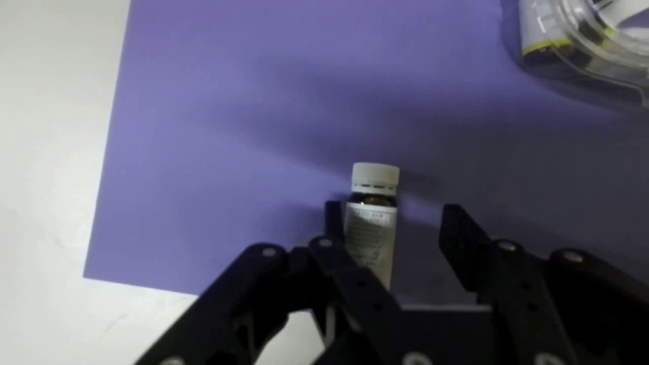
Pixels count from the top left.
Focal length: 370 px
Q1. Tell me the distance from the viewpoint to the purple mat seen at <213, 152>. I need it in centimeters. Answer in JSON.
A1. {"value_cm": 18.4}

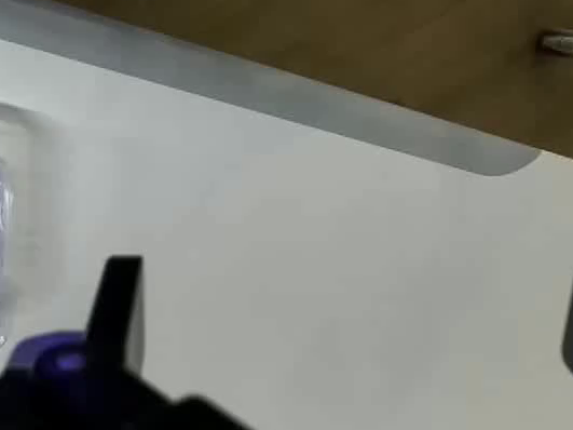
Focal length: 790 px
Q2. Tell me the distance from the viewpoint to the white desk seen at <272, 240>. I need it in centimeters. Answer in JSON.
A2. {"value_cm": 65.5}

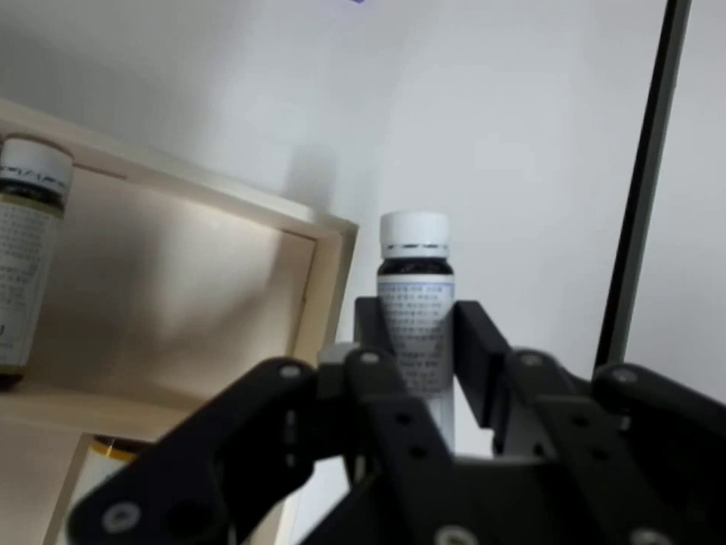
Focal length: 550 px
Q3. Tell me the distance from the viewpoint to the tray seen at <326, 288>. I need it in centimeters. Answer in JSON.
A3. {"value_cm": 22.4}

